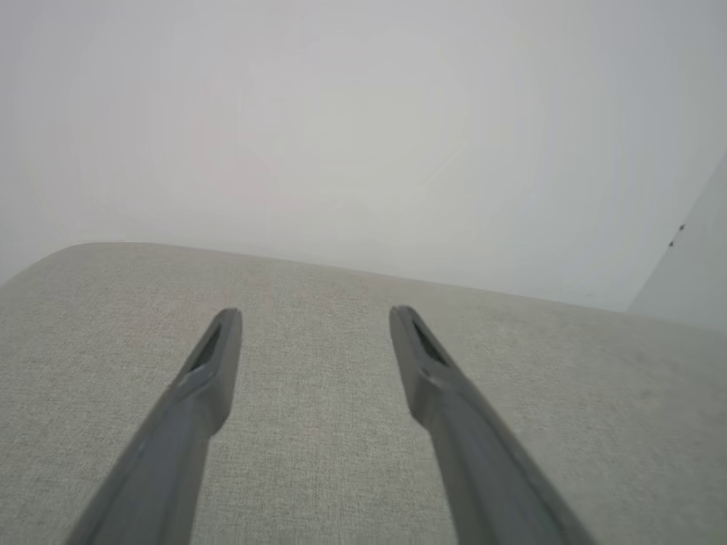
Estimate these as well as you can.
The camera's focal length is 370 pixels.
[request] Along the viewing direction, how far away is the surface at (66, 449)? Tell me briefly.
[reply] Looking through the camera, the surface at (66, 449) is about 21.0 centimeters away.
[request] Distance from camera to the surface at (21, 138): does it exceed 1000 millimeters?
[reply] No.
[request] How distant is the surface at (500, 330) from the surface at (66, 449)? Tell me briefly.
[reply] Taking depth into account, the surface at (66, 449) and the surface at (500, 330) are 40.4 centimeters apart.
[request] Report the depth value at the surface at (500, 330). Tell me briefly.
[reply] The camera is separated from the surface at (500, 330) by 43.4 centimeters.
